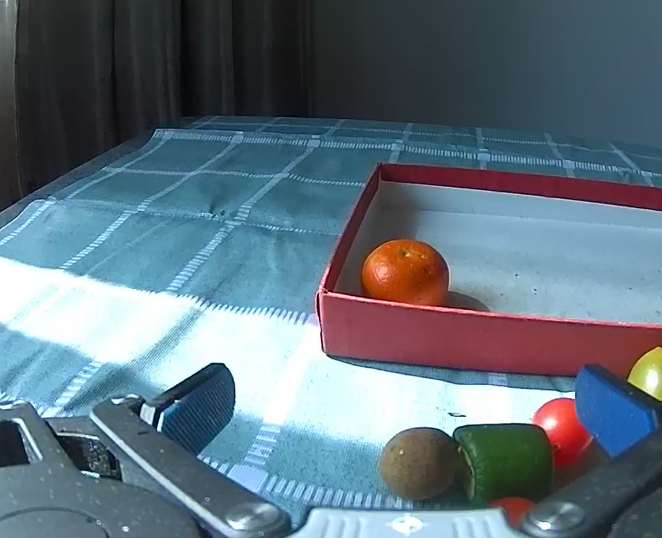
- Give a pixel on a brown round fruit, and its distance along the optical axis in cm. If something is missing from the image, reply "can't see it".
- <416, 461>, 15.8 centimetres
- Find a red tomato. Give the pixel, then the depth in cm. If something is missing from the image, reply "can't see it".
- <562, 429>, 16.6 centimetres
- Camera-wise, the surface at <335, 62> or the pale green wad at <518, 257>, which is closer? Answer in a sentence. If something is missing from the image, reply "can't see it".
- can't see it
- Tell me if the surface at <555, 154> is beyond 100 centimetres from the camera.
- no
- Find the red shallow box. Give the pixel, then the depth in cm. If something is missing from the image, reply "can't see it".
- <588, 342>, 20.1 centimetres
